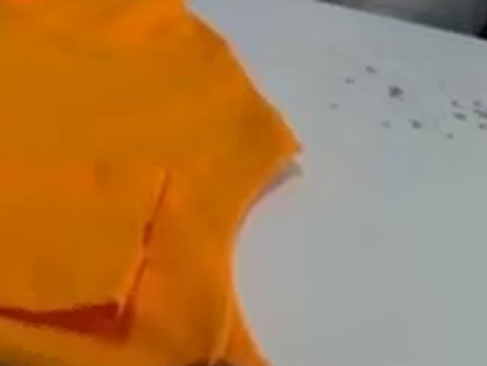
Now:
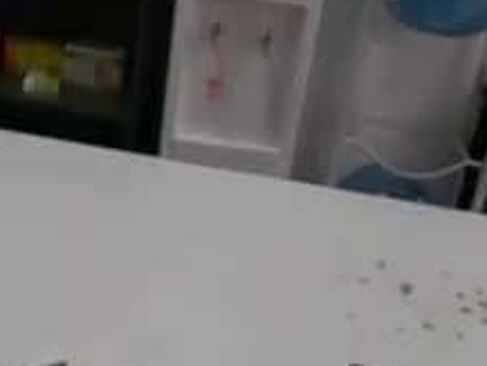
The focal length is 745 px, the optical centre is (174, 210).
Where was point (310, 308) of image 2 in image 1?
[286, 98]
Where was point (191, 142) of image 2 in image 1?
hidden
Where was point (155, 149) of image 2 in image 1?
hidden
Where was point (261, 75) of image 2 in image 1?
out of view
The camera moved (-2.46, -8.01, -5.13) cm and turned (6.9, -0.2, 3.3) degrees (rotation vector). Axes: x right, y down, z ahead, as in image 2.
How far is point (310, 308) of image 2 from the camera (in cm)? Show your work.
Same point in image 1: (286, 98)
Lens distortion: small
Without the rotation = (286, 98) rotated by (-6.9, 0.2, -3.3) degrees = (283, 182)
Parallax in y = 182 - 308 = -126 px
Pixels from centre = 182 - 210 = -28 px
Depth = (focal length * move down - pixels from centre * move ahead) / parallax = (745 * (-8.01) - (-28) * (-5.13)) / (-126) = (-5967.45 - 143.64) / (-126) = -6111.09 / (-126) = 48.5 cm
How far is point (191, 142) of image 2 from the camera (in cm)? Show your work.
Same point in image 1: hidden, so can't triangulate
Estimated depth ~ 161.6 cm
